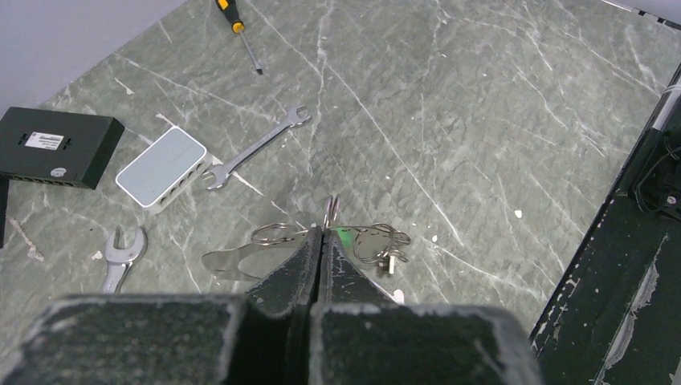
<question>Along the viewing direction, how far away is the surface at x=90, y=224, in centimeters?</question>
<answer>Roughly 42.6 cm.</answer>
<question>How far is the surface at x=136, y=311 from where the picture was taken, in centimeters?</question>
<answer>Roughly 3.3 cm.</answer>
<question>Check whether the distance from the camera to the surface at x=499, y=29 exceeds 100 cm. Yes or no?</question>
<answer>No.</answer>
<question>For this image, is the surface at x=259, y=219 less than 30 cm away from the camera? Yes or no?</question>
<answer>No.</answer>
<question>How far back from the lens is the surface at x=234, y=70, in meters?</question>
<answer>Roughly 0.525 m.</answer>
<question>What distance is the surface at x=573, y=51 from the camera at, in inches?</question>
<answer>Roughly 20.3 in.</answer>
